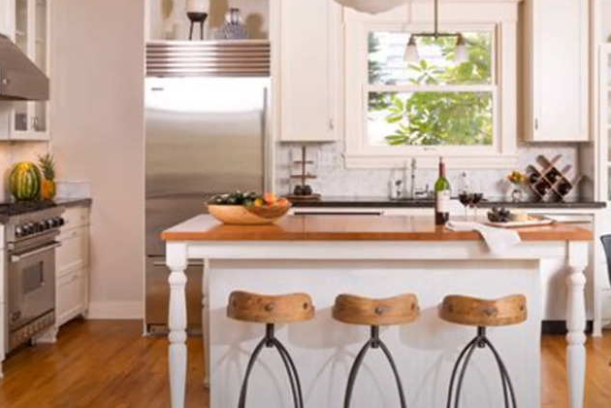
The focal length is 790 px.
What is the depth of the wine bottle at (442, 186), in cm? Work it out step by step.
Edge pixels: (442, 156), (442, 225)
Physical size ≈ 33.3 cm
Apparent size = 225 − 156 = 69 px
Distance = focal length × physical size / apparent size = 790 × 33.3 / 69 = 381.3 cm
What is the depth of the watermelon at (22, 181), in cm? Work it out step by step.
Edge pixels: (25, 160), (25, 201)
Physical size ≈ 30.3 cm
Apparent size = 201 − 160 = 41 px
Distance = focal length × physical size / apparent size = 790 × 30.3 / 41 = 583.8 cm
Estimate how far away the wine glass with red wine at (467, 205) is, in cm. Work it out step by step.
Edge pixels: (472, 192), (465, 220)
Physical size ≈ 14.2 cm
Apparent size = √((472 − 465)² + (220 − 192)²) = 29 px
Distance = focal length × physical size / apparent size = 790 × 14.2 / 29 = 386.8 cm
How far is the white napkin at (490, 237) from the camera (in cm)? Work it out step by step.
Edge pixels: (445, 226), (521, 241)
Physical size ≈ 33.6 cm
Apparent size = √((521 − 445)² + (241 − 226)²) = 77 px
Distance = focal length × physical size / apparent size = 790 × 33.6 / 77 = 344.7 cm
